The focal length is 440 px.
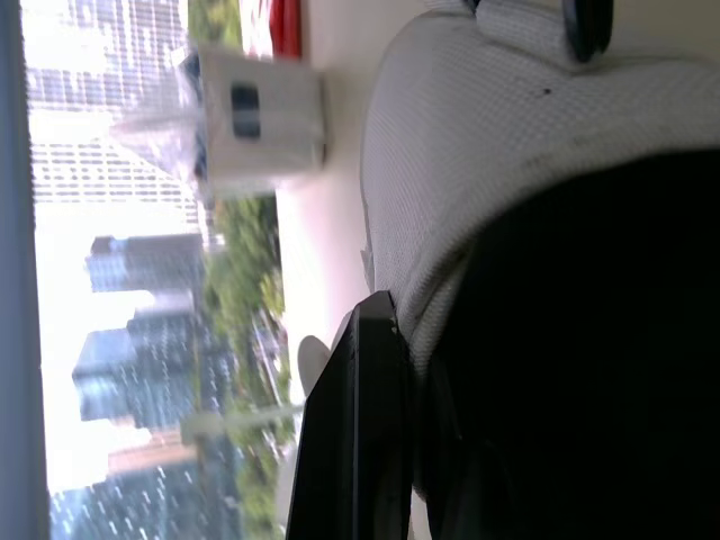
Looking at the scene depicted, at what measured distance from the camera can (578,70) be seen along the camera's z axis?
61 mm

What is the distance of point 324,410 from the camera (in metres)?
0.064

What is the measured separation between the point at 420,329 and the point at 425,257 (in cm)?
1.1

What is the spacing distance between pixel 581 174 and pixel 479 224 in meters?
0.014

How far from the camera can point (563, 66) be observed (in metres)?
0.062

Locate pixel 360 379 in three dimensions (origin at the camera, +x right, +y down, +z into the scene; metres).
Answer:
(0.000, 0.016, 0.064)

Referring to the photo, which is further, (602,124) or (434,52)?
(434,52)

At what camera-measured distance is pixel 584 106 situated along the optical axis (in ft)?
0.191

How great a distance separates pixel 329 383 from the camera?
0.222 feet

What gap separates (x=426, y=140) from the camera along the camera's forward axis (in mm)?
83

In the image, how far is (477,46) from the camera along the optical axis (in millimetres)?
76

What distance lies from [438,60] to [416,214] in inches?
1.24

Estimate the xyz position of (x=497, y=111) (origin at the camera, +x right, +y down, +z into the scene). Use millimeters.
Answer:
(21, -24, 66)

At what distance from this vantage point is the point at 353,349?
0.069 meters

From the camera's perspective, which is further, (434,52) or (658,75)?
(434,52)

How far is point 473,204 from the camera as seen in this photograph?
6.1 cm

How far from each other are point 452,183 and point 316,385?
1.48 inches

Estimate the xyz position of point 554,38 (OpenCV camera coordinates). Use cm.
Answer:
(2.7, -3.3, 6.2)

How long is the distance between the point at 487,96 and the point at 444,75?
1.6 centimetres
